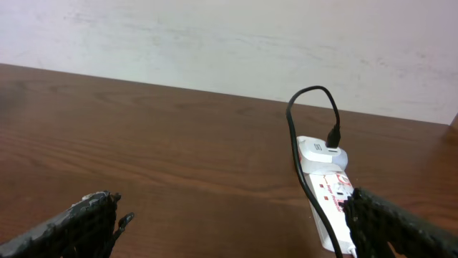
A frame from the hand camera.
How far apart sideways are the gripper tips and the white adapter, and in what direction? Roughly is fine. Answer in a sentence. The lateral move that lines the hand up with the white adapter is 14 cm right.
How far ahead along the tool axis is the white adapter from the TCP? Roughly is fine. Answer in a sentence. The approach-axis offset between the TCP and the white adapter is 21 cm.
